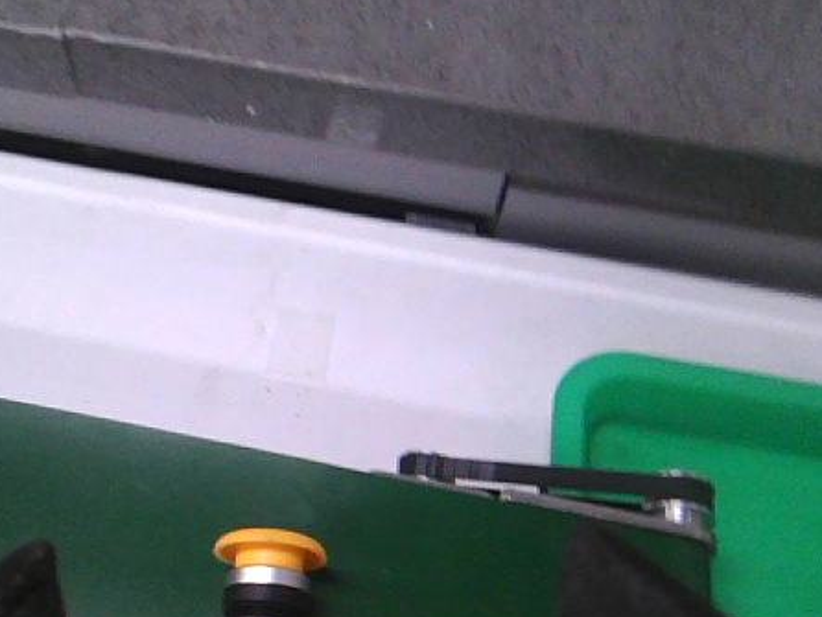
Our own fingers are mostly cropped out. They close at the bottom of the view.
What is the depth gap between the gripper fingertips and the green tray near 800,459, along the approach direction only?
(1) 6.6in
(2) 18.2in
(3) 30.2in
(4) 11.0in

4

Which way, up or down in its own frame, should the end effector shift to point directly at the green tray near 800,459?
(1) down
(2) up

1

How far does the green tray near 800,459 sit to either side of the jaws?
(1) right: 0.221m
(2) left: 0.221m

1

